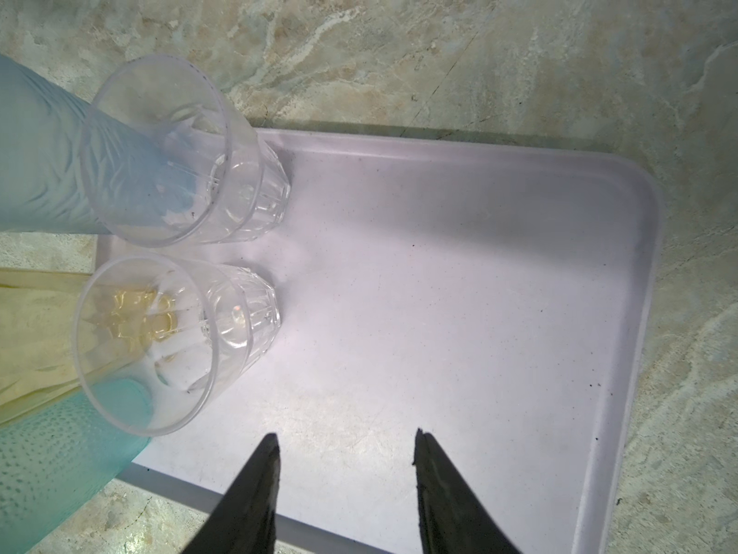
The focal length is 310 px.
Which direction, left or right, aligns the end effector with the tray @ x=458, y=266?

right

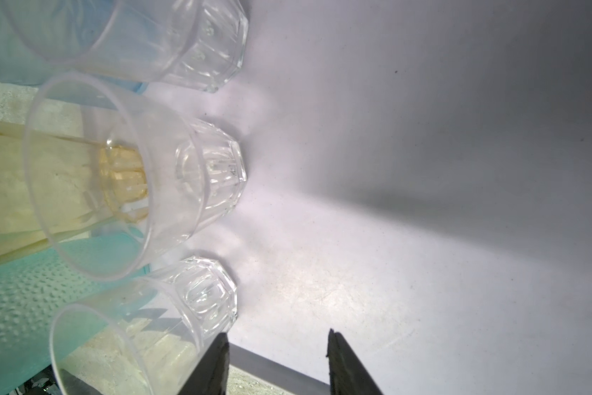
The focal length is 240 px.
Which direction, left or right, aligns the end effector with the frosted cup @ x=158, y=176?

left

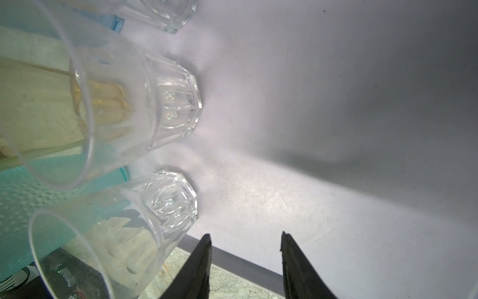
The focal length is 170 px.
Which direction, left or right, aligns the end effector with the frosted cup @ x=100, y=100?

left

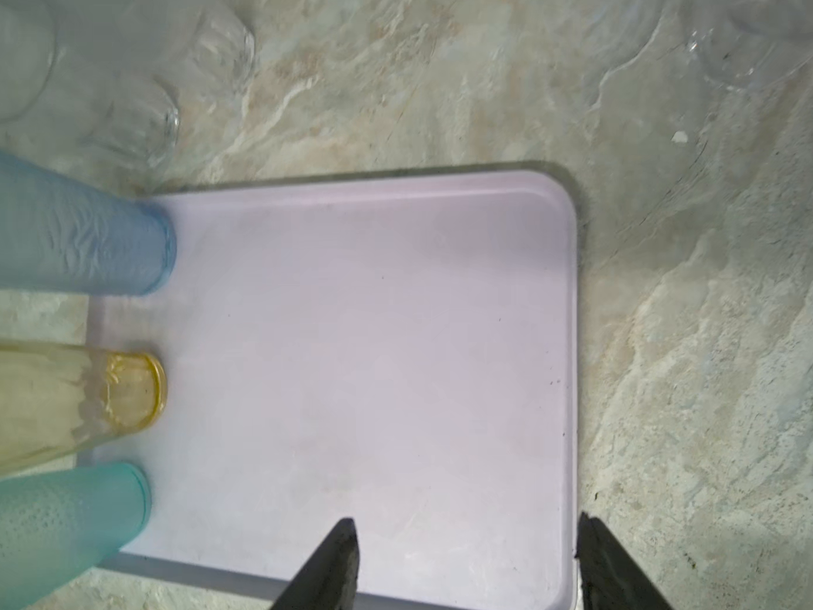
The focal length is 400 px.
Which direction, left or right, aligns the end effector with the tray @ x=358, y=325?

left

